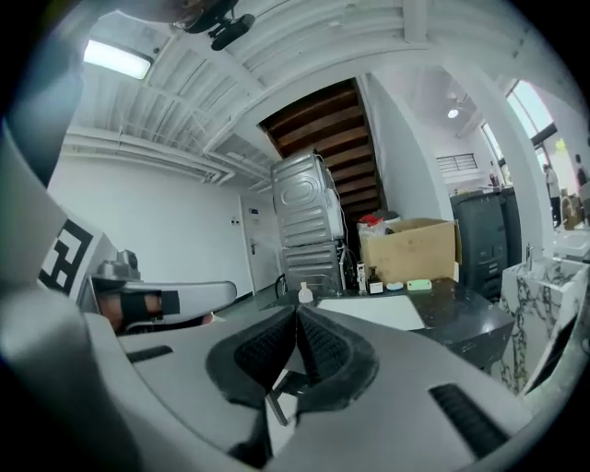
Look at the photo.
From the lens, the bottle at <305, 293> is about 0.717 meters away.
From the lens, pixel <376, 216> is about 1.435 meters away.
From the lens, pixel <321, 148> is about 1.696 meters away.
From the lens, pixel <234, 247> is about 2.461 meters away.
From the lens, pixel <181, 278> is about 1.578 meters away.
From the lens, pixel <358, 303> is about 0.597 meters away.
